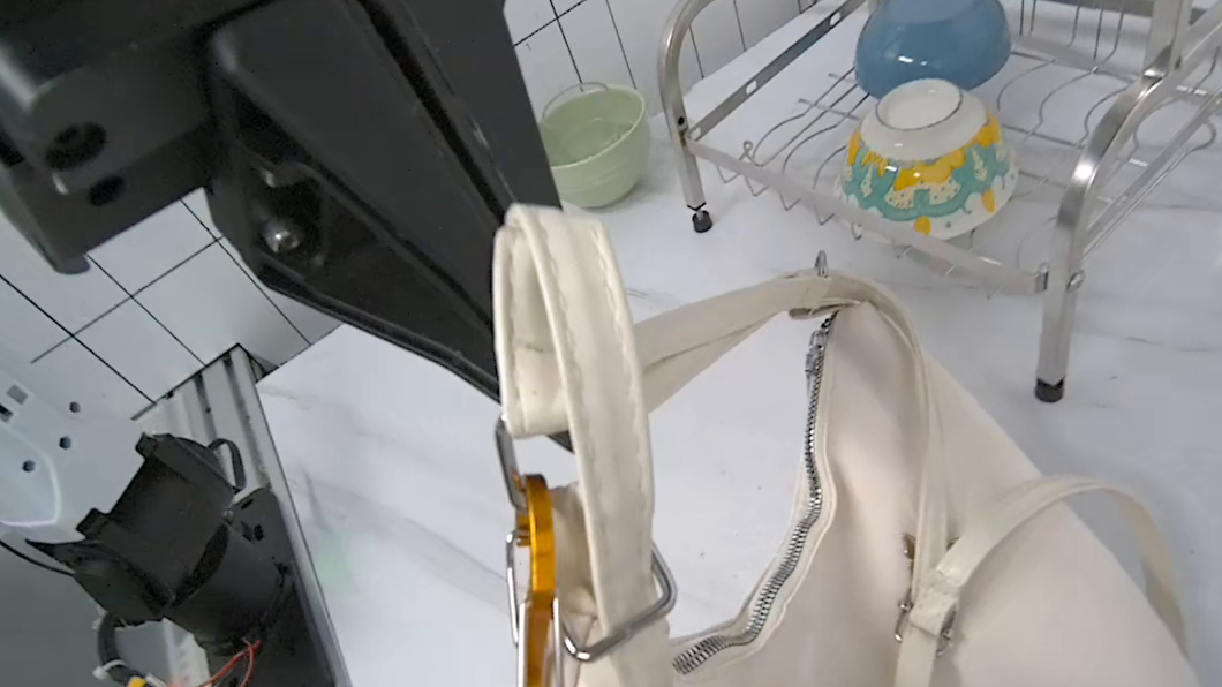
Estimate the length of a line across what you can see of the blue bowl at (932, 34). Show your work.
Real span ≈ 10.5 cm
Opposite edges: (857, 41), (1006, 26)
Span in pixels = √((1006 - 857)² + (41 - 26)²) = 150 px
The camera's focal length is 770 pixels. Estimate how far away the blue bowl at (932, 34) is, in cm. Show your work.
Depth = focal length · real span / span in pixels = 770 · 10.5 / 150 = 53.9 cm
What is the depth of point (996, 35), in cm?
55.5
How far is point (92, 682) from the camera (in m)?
0.54
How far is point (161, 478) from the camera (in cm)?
43.4
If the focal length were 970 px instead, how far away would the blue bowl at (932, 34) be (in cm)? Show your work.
Depth = focal length · real span / span in pixels = 970 · 10.5 / 150 = 67.9 cm
